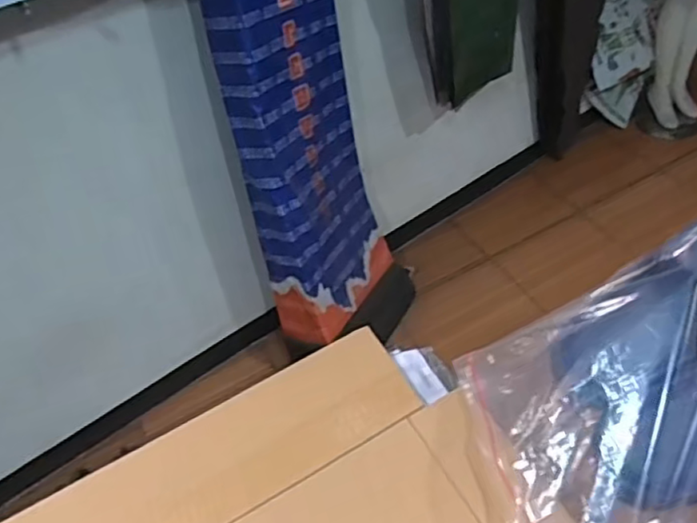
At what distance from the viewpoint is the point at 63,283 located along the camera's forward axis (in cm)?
174.3

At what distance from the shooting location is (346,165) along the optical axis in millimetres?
1787

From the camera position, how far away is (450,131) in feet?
6.868

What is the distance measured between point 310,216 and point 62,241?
643 mm

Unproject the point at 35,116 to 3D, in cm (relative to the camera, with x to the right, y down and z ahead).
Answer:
(-72.4, -34.0, 150.7)

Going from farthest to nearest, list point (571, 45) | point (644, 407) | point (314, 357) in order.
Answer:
point (571, 45), point (314, 357), point (644, 407)

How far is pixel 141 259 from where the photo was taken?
1.792m

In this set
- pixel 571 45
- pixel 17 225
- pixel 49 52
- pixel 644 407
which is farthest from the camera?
pixel 571 45

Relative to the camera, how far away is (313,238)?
1.649m

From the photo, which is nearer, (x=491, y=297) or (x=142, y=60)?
(x=142, y=60)

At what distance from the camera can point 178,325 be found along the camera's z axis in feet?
6.182

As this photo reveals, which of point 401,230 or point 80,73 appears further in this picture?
point 401,230

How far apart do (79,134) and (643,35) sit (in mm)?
1993

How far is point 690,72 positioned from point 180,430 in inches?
97.02

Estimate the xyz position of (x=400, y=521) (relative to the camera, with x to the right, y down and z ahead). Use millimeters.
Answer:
(49, 236, 580)

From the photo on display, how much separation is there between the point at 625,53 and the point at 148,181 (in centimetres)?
175.9

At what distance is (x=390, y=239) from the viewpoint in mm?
2113

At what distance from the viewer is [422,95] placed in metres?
2.003

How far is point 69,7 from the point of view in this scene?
1.424 metres

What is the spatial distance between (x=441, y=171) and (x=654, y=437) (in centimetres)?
170.6

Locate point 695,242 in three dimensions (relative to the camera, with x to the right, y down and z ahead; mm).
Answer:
(294, -16, 506)

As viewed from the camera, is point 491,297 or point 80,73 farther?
point 491,297
